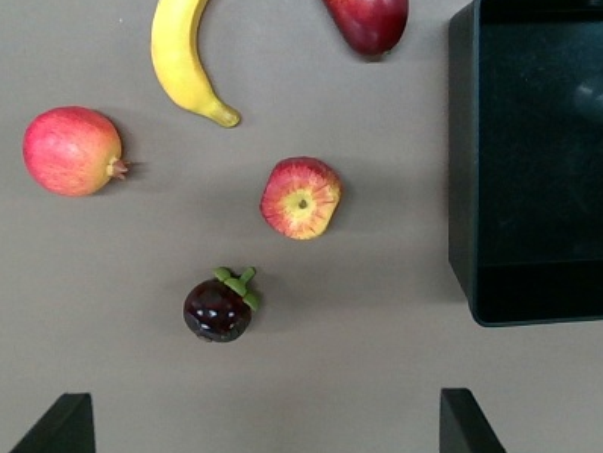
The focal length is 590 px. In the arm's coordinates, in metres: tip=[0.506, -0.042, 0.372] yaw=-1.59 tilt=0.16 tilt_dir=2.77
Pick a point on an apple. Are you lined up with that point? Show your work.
Apple: at (300, 194)
Where the gripper would land: (317, 159)
Offset right in the picture ≈ -0.014 m
Offset up in the picture ≈ -0.023 m
Picture right, in the arm's axes = (cos(yaw), sin(yaw)) = (cos(-1.59), sin(-1.59)) = (-0.019, -1.000)
Picture up, in the arm's axes = (-sin(yaw), cos(yaw)) = (1.000, -0.019)
Move = offset right · picture right + offset up · picture up = -0.014 · (-0.019, -1.000) + (-0.023) · (1.000, -0.019) = (-0.023, 0.014) m
Goal = tip + move = (0.506, -0.042) + (-0.023, 0.014) = (0.483, -0.028) m
Length of the move = √((-0.023)² + 0.014²) = 0.027 m
Lined up (within 0.02 m)? 0.027 ≥ 0.02, so no
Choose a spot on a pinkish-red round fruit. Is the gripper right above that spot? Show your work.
Pinkish-red round fruit: at (71, 144)
Where the gripper would land: (317, 159)
Offset right in the picture ≈ -0.197 m
Offset up in the picture ≈ 0.021 m
Picture right, in the arm's axes = (cos(yaw), sin(yaw)) = (cos(-1.59), sin(-1.59)) = (-0.019, -1.000)
Picture up, in the arm's axes = (-sin(yaw), cos(yaw)) = (1.000, -0.019)
Move = offset right · picture right + offset up · picture up = -0.197 · (-0.019, -1.000) + 0.021 · (1.000, -0.019) = (0.025, 0.197) m
Goal = tip + move = (0.506, -0.042) + (0.025, 0.197) = (0.531, 0.155) m
Length of the move = √(0.025² + 0.197²) = 0.199 m
Lined up (within 0.02 m)? 0.199 ≥ 0.02, so no
